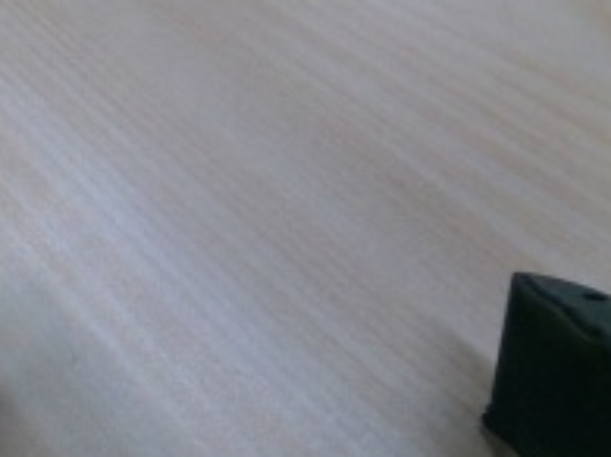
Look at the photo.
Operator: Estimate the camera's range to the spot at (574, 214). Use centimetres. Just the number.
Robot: 13.2
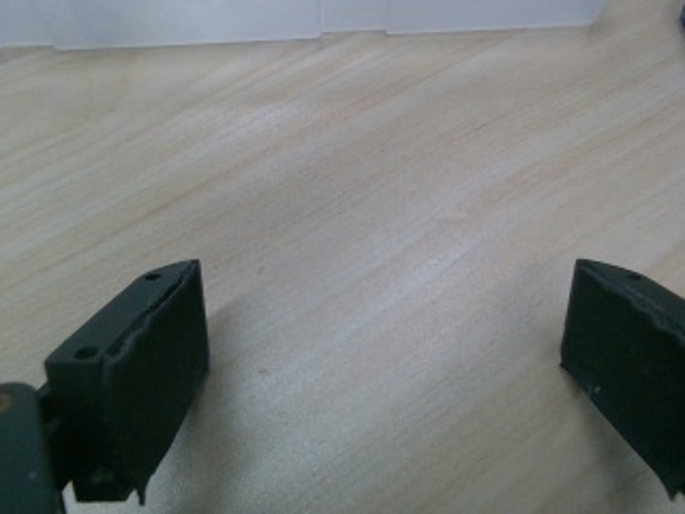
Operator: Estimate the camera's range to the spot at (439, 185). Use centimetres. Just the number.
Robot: 12.5
